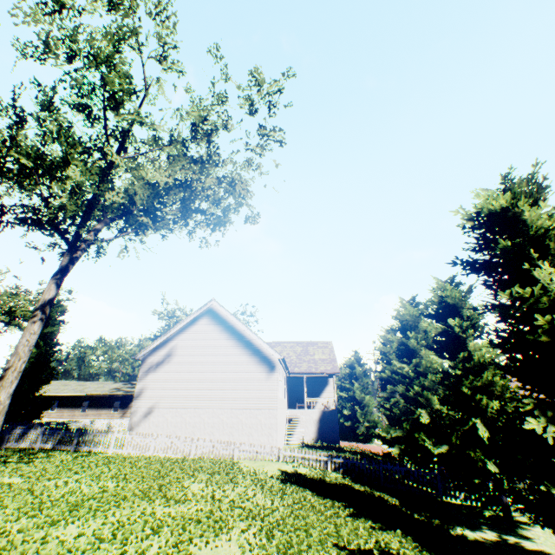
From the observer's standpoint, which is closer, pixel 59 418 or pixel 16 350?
pixel 16 350

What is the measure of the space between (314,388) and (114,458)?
66.1 ft

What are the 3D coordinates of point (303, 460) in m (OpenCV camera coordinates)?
(1.41, 10.06, 15.29)

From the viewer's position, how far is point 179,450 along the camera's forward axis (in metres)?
16.6

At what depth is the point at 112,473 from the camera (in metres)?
11.9

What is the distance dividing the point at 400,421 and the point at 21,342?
21.2 metres

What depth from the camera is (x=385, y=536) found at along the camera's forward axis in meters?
8.05

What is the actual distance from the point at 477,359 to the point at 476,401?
1787 millimetres

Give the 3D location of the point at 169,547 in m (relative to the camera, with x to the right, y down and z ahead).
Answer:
(-2.35, 5.88, 6.04)

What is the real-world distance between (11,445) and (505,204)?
3012cm

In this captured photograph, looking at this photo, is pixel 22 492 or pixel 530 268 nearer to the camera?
pixel 530 268

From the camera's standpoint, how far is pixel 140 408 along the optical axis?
1930cm

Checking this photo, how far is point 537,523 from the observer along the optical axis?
7.43 m

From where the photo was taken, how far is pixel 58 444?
1781 cm

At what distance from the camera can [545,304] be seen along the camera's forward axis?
7.82 m

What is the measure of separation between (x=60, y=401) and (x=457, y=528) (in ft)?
171

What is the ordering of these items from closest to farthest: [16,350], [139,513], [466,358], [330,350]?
[139,513] < [16,350] < [466,358] < [330,350]

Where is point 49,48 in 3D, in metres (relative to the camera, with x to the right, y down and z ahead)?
(-7.12, -7.15, 8.68)

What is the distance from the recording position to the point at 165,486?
1016cm

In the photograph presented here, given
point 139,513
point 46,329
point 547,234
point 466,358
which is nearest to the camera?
point 139,513

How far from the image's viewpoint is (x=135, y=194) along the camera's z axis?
18.8 m

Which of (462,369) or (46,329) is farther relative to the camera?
(46,329)

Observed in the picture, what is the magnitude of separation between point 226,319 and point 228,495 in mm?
12932
